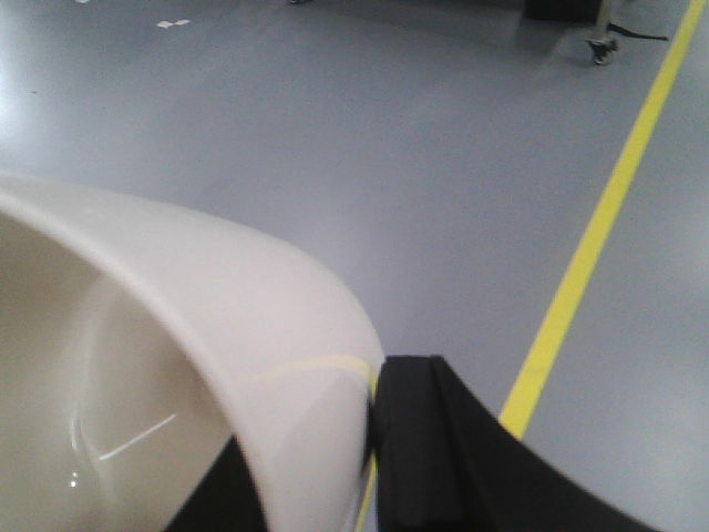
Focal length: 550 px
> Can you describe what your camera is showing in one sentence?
A glossy white curved object fills the lower left beside a black gripper part, above a smooth gray floor with a yellow line running across it and a caster wheel near the top.
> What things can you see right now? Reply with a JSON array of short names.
["glossy white curved object", "black gripper part", "gray floor", "yellow floor line", "caster wheel", "small white scraps on the floor"]
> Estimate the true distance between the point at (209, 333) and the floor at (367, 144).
5.7 ft
